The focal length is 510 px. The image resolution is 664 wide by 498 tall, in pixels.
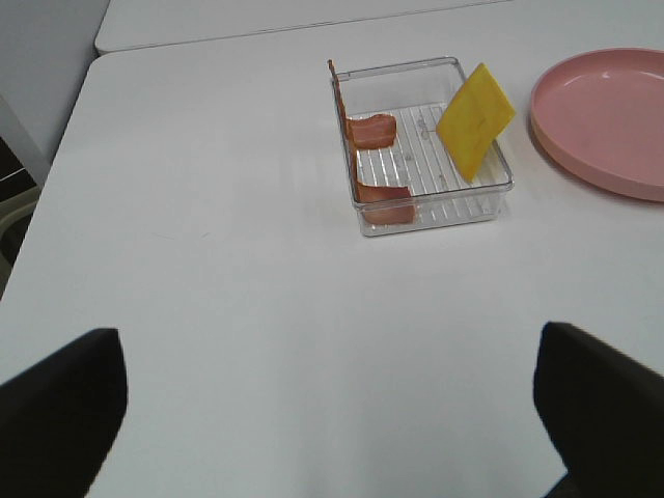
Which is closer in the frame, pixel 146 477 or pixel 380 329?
pixel 146 477

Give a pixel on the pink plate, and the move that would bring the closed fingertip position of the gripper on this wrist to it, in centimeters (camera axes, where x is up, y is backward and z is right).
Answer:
[612, 118], offset (14.0, -40.0, 28.5)

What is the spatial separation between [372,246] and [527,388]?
0.165 m

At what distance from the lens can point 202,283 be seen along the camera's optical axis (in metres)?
0.439

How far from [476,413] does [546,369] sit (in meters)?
0.257

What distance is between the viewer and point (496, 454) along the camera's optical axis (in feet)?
1.088

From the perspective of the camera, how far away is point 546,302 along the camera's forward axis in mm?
399

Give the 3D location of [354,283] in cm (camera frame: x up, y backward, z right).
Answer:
(-4.8, -42.5, 2.0)

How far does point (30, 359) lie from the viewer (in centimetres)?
40.6

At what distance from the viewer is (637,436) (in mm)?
86

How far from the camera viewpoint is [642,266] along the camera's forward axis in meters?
0.413

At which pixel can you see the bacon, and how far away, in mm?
(374, 131), 538 mm

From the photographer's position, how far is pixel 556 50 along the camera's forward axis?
2.004 feet

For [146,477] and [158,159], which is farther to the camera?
[158,159]

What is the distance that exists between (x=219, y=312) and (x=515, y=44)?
0.478 meters

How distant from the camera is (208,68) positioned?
0.652 meters

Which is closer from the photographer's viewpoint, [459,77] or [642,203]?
[642,203]

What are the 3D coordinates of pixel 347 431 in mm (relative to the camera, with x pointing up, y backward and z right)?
(-139, -349, 11)

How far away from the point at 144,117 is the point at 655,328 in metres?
0.542
